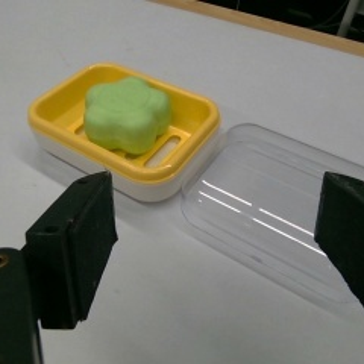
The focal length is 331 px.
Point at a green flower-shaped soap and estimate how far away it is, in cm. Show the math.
Pixel: (127, 114)
Opposite edges: (84, 102), (168, 125)
Size in pixels = √((168 − 84)² + (125 − 102)²) = 87 px
True size ≈ 6.3 cm
Distance from the camera = focal length × true size / size in pixels = 331 × 6.3 / 87 = 24.0 cm
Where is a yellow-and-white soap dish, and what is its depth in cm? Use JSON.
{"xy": [150, 176], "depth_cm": 20.6}
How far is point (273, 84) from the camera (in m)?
0.330
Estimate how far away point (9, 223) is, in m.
0.222
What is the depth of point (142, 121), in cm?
22.5
